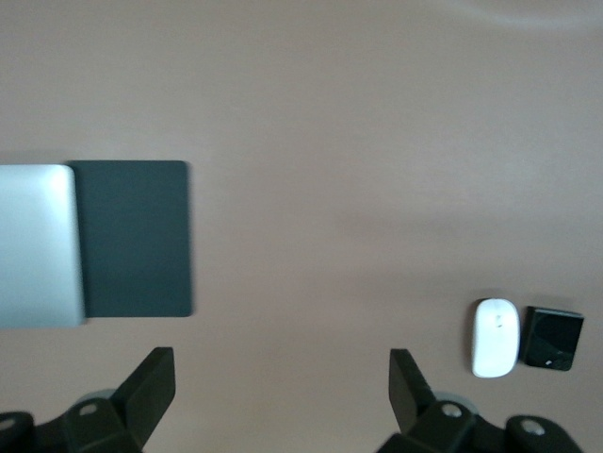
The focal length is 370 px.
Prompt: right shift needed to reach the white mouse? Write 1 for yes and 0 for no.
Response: 1

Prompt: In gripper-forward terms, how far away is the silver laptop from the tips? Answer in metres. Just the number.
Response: 0.302

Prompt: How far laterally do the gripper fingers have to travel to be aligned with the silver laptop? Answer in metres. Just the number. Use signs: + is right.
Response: -0.331

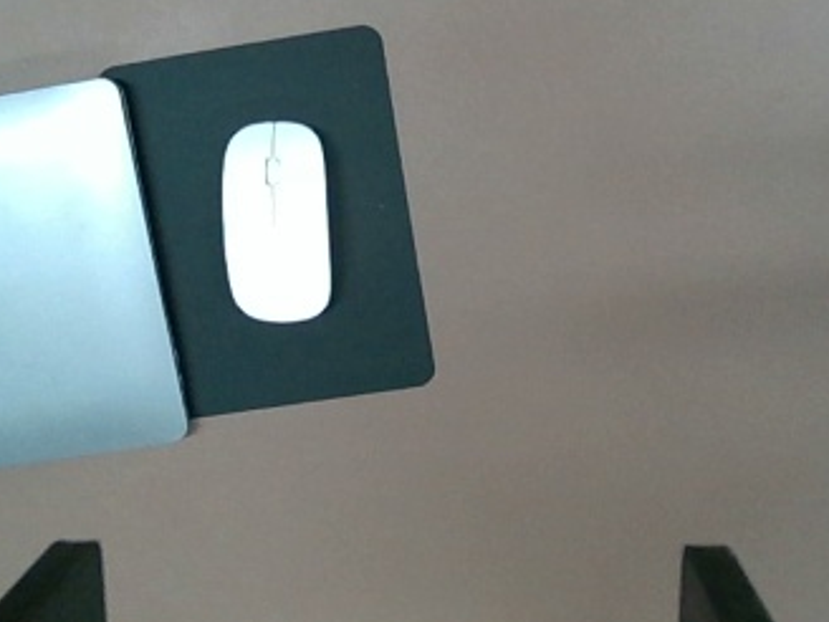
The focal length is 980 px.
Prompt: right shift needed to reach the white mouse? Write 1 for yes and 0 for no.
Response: 0

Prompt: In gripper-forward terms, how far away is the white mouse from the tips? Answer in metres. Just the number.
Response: 0.382

